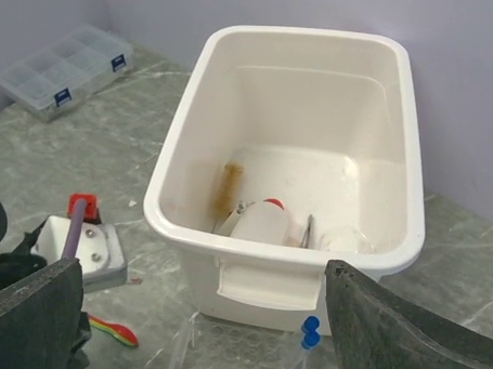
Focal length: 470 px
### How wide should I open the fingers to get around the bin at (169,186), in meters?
About 0.232 m.

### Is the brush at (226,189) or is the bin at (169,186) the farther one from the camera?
The brush, I'd say.

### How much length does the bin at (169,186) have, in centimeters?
Estimated 34.9 cm.

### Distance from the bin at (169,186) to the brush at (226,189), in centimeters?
Around 17.1 cm.

